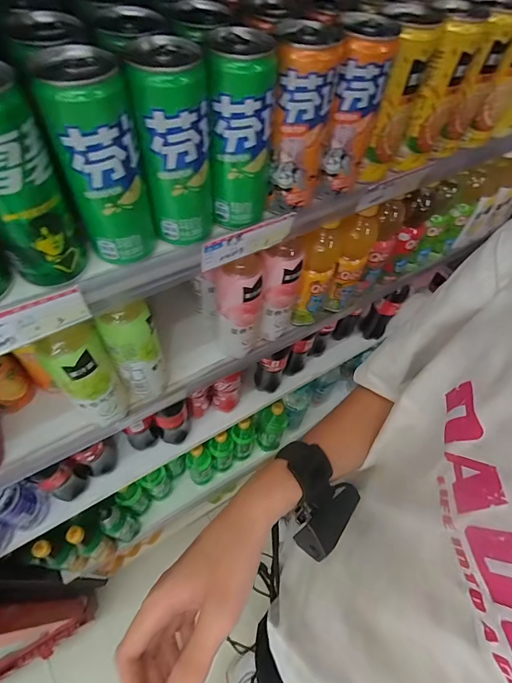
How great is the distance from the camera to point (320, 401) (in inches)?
44.53

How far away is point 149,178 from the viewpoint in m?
0.301

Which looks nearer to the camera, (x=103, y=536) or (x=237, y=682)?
(x=103, y=536)

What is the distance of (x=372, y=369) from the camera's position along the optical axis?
1.139 ft

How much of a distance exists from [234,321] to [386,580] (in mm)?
321

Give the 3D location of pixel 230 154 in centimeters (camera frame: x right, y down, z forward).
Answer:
(-2.1, -15.3, 30.7)

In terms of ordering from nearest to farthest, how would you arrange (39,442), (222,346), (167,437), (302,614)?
(302,614) → (39,442) → (222,346) → (167,437)

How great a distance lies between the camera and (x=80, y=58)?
0.239 meters

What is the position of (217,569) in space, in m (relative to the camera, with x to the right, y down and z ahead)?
(-0.028, 0.166, 0.275)

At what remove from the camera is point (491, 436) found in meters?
0.208

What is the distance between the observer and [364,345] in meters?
0.941

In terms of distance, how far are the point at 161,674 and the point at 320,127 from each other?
457 millimetres

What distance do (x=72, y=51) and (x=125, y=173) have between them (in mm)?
76

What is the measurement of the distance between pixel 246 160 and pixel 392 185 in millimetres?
209

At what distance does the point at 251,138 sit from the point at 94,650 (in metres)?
1.701

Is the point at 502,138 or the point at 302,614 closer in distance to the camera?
the point at 302,614

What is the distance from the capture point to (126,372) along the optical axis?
0.459 metres

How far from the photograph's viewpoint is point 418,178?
45.3 centimetres

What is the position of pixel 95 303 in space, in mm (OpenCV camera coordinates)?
(-141, -34, 331)

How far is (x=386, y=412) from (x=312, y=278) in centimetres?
23.7

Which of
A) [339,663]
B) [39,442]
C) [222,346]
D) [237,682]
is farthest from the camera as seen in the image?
[237,682]

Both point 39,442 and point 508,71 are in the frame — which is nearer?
point 508,71

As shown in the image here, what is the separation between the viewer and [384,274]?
25.60 inches
